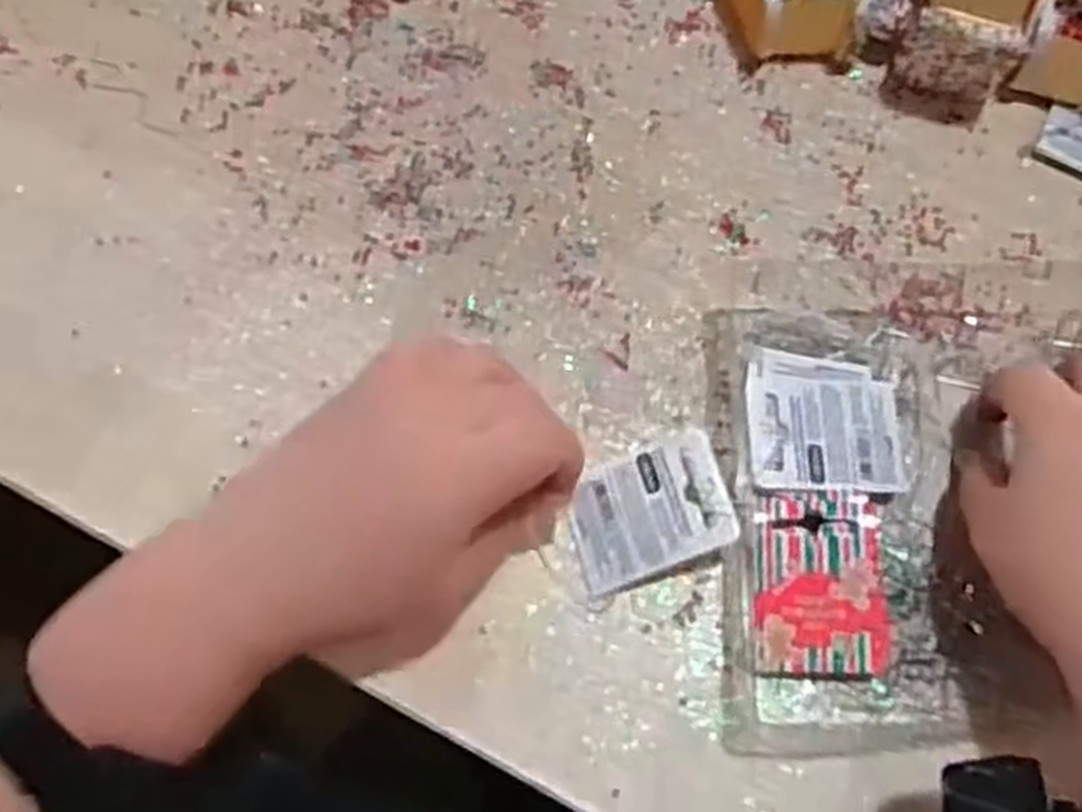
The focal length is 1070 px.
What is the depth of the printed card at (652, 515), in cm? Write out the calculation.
Endpoints: (569, 544), (727, 487)
Physical span ≈ 6.1 cm
Span in pixels = √((727 - 569)² + (544 - 487)²) = 168 px
Depth = focal length × physical span / span in pixels = 1070 × 6.1 / 168 = 38.9 cm
